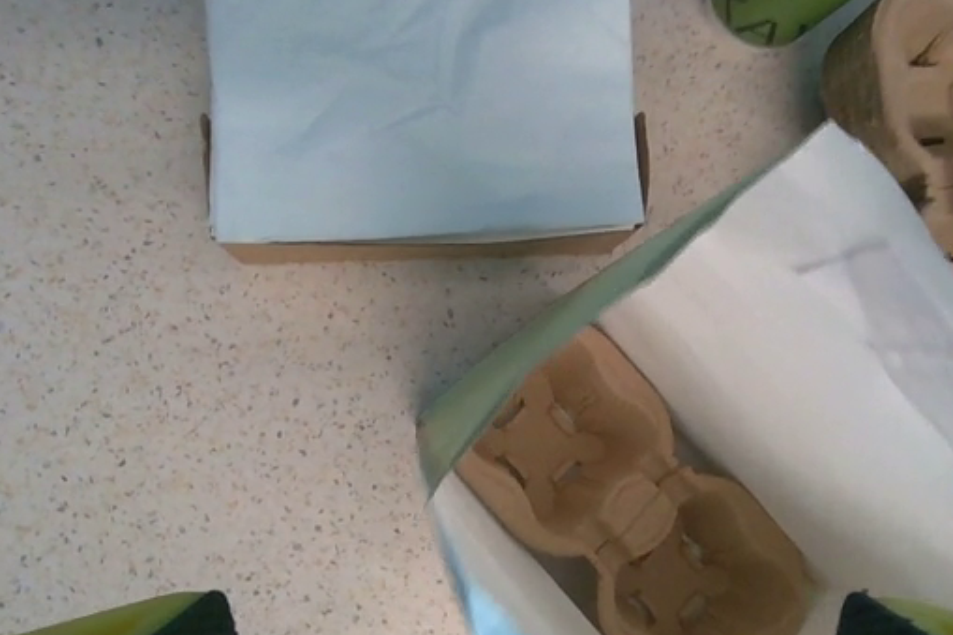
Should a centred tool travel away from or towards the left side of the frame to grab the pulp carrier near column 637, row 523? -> away from
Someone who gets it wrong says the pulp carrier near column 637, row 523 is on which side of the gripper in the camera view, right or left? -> left
